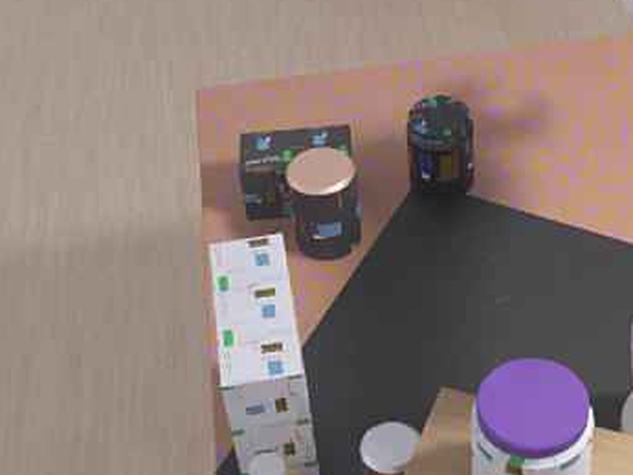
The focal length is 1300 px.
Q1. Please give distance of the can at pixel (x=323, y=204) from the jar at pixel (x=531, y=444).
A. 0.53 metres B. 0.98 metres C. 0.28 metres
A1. A.

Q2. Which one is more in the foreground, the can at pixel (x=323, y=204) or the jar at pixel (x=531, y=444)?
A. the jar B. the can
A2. A.

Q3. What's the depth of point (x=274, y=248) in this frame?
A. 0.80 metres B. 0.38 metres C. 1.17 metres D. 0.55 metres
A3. C.

